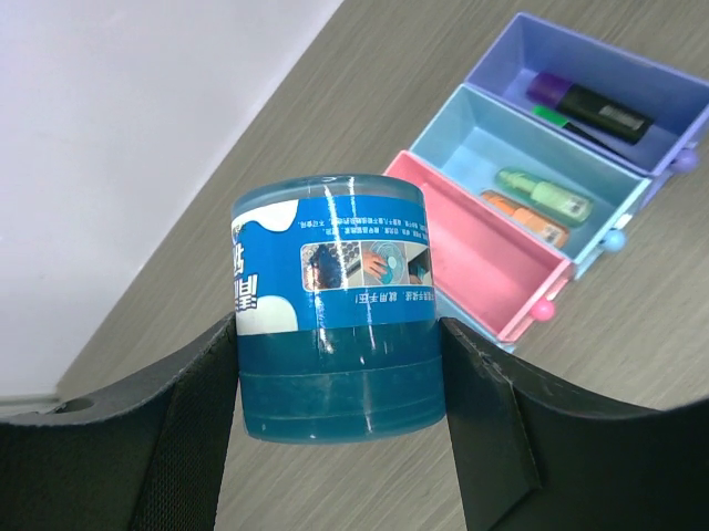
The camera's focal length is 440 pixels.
The distance from the camera to pixel (435, 29) comes out to 47.3 centimeters.
The z-distance from the camera to pixel (428, 465) is 38.8 centimeters.
In the real scene, pixel (52, 333) and pixel (555, 121) are separated by 65.1 centimeters, point to point.
Measured from the camera, the farther of pixel (600, 313) and pixel (175, 479) is pixel (600, 313).
The estimated depth of pixel (52, 333) from the camera is 57.5 centimeters.
From where the picture was taken, pixel (555, 121) is about 38.3 centimeters away.
From the viewpoint of this photo, pixel (85, 70) is 41.6 centimeters away.
